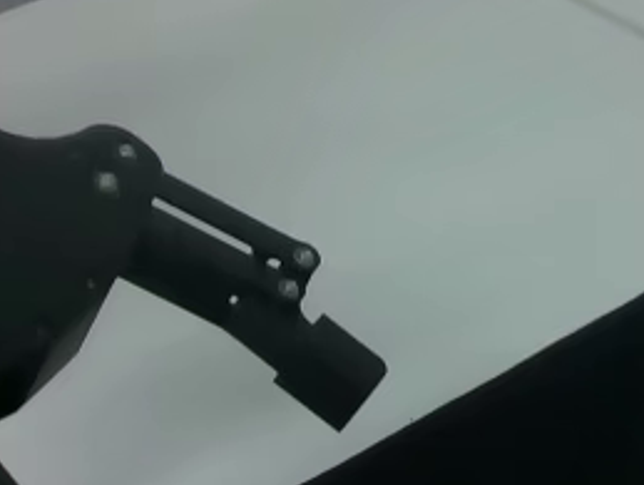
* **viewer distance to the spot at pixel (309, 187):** 0.538 metres
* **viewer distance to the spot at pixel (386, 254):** 0.492 metres
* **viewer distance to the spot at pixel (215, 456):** 0.429 metres
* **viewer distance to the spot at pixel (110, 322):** 0.494 metres
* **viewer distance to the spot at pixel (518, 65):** 0.579 metres
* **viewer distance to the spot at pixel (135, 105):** 0.613 metres
